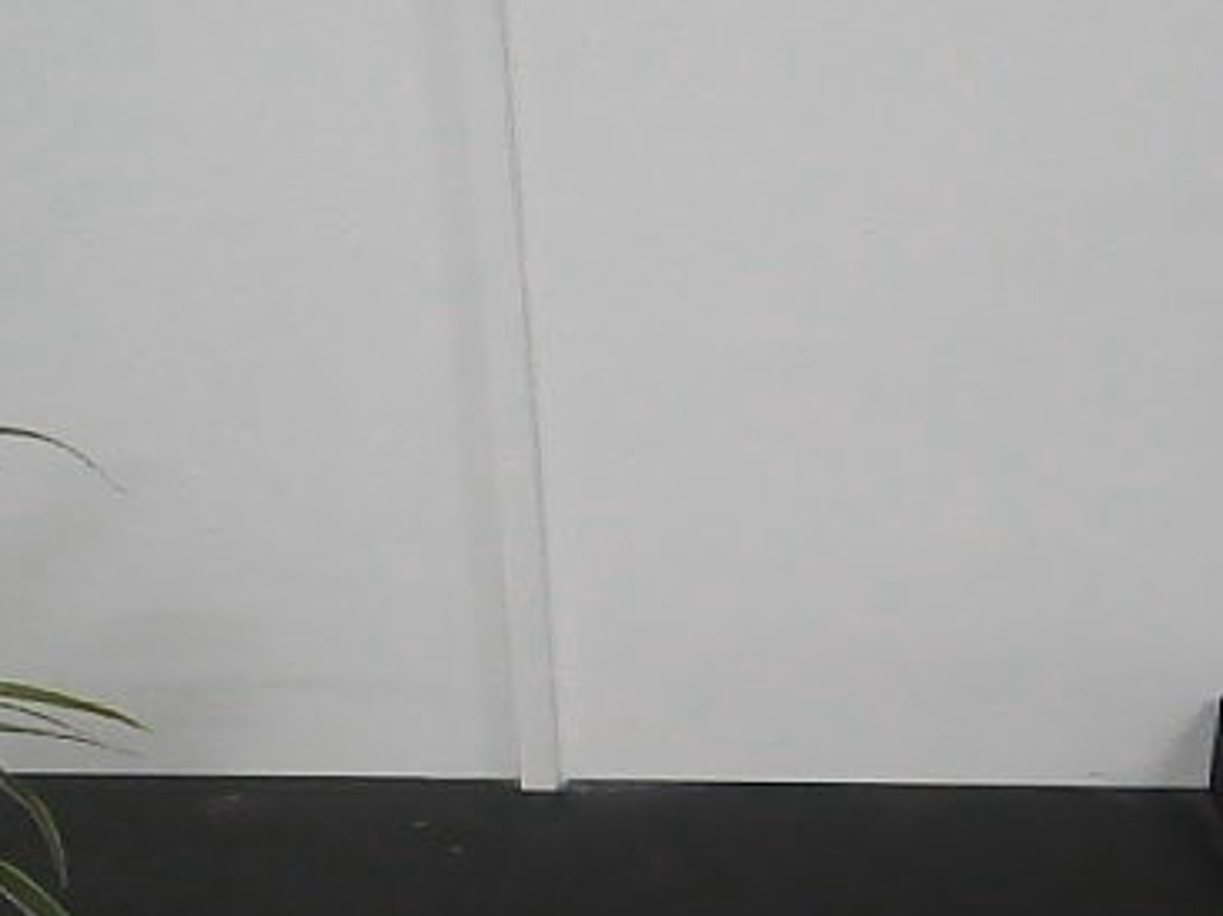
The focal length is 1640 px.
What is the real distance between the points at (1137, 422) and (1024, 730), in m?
0.21
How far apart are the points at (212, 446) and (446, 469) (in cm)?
14.3
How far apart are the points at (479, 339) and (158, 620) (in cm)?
29.1
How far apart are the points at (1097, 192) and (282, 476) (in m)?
0.51
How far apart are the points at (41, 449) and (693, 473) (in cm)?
39.8
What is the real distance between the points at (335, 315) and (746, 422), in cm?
24.7
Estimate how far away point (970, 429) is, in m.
0.97
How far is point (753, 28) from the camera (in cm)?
87.9
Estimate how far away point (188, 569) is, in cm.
103.0
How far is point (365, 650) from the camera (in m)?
1.04
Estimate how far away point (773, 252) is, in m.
0.93
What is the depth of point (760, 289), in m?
0.94
